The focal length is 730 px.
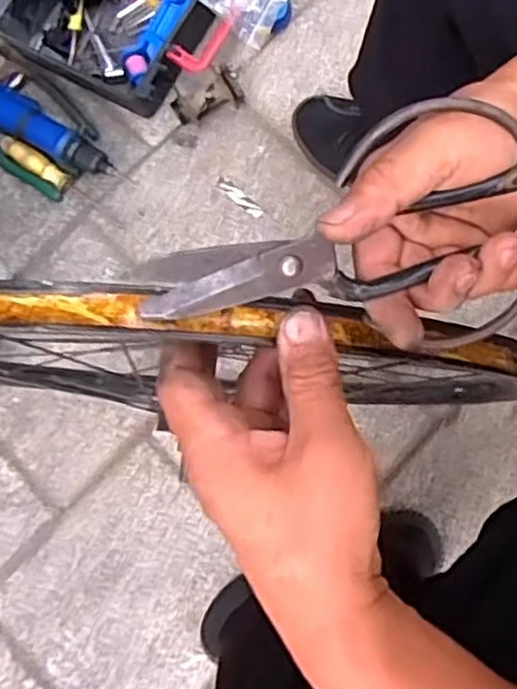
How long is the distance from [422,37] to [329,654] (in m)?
0.440

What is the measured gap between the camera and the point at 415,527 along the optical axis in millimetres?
841

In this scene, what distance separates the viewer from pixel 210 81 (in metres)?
0.919

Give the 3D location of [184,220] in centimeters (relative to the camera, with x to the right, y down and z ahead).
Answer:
(-9.0, -16.3, 94.3)

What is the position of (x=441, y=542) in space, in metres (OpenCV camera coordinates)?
(0.212, 0.215, 0.855)

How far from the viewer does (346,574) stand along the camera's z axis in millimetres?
326

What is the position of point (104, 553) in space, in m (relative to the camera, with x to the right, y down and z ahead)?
(-0.163, 0.223, 0.922)

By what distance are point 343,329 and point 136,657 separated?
25.10 inches

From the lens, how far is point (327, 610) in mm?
323

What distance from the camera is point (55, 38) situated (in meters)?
0.956

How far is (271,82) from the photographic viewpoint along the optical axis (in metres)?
0.939

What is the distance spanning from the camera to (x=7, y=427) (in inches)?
37.47

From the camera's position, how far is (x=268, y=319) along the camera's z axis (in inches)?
14.75

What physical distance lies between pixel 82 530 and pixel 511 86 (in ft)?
2.453

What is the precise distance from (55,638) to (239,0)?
2.486ft

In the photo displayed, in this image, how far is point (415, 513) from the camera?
869 mm
